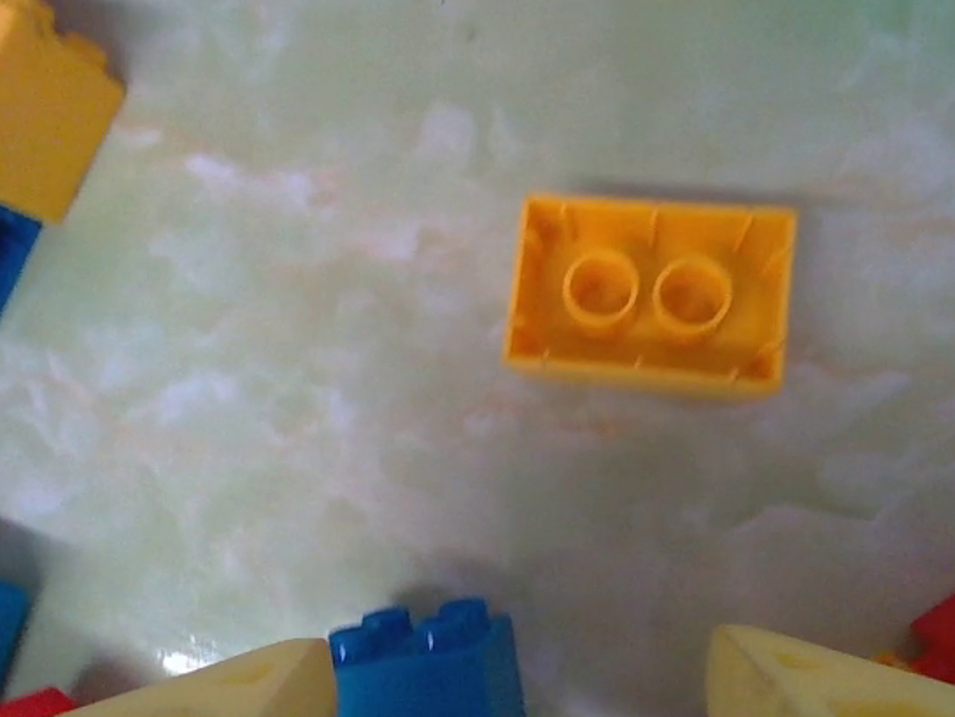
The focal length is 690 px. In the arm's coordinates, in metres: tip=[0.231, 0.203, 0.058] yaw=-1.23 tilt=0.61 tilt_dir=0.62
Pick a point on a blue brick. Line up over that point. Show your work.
Blue brick: pixel (423, 712)
Where the gripper would land: (561, 611)
Offset right in the image ~ -0.019 m
Offset up in the image ~ -0.010 m
Image right, in the arm's axes = (cos(yaw), sin(yaw)) = (cos(-1.23), sin(-1.23)) = (0.334, -0.942)
Image up, in the arm's axes = (-sin(yaw), cos(yaw)) = (0.942, 0.334)
Move = offset right * image right + offset up * image up = -0.019 * (0.334, -0.942) + (-0.010) * (0.942, 0.334) = (-0.016, 0.015) m
Target = tip + move = (0.231, 0.203) + (-0.016, 0.015) = (0.215, 0.218) m
Length of the move = sqrt((-0.016)**2 + 0.015**2) = 0.022 m
Lined up before moving (within 0.02 m)? 0.022 >= 0.02, so no
